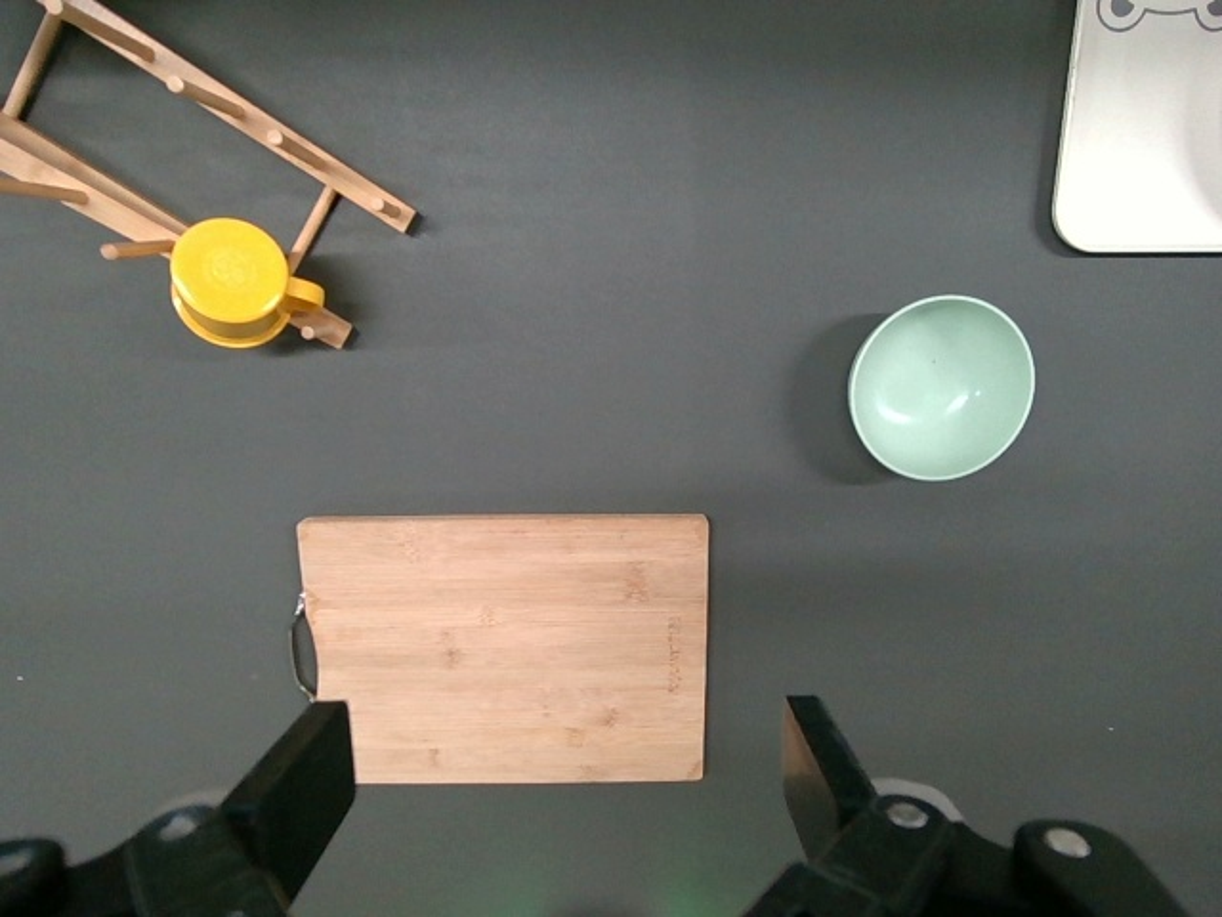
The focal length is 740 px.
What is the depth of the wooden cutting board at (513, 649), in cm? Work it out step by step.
Actual span ≈ 32.5 cm
Edges: (316, 649), (705, 649)
Span in the image = 705 - 316 = 389 px
Distance from the camera = focal length * actual span / span in the image = 740 * 32.5 / 389 = 61.8 cm
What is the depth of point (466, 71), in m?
0.533
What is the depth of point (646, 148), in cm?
54.6
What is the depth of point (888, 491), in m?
0.604
